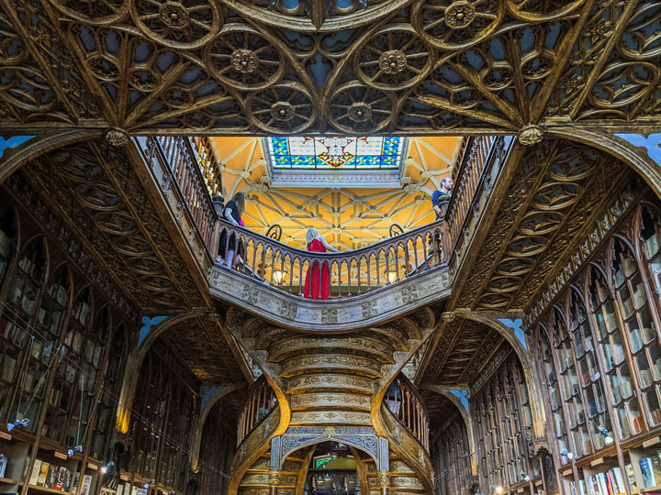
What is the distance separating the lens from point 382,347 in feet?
28.5

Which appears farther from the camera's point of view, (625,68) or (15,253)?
(15,253)

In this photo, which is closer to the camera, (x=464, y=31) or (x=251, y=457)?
(x=464, y=31)

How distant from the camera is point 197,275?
283 inches

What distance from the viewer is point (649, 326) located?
494cm

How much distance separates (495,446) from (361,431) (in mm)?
2485

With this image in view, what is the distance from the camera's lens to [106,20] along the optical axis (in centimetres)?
368

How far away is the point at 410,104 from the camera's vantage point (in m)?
4.49

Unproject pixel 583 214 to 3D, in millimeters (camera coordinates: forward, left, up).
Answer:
(5812, -2717, 350)

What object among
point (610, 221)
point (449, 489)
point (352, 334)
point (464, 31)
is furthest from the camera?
point (449, 489)

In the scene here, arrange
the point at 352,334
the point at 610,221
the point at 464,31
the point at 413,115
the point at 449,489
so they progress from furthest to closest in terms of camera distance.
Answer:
the point at 449,489
the point at 352,334
the point at 610,221
the point at 413,115
the point at 464,31

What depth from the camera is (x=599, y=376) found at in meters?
5.76

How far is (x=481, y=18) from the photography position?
370 centimetres

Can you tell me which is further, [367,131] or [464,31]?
[367,131]

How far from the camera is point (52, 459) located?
590cm

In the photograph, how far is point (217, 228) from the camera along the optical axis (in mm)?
8250

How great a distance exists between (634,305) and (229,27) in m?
4.36

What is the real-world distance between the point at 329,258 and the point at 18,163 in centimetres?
554

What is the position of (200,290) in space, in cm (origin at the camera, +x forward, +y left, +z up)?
(756, 181, -60)

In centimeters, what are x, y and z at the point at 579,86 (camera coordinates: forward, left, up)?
(420, -194, 125)

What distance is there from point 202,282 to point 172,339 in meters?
2.43

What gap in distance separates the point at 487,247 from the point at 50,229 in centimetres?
490

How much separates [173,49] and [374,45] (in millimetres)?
1456
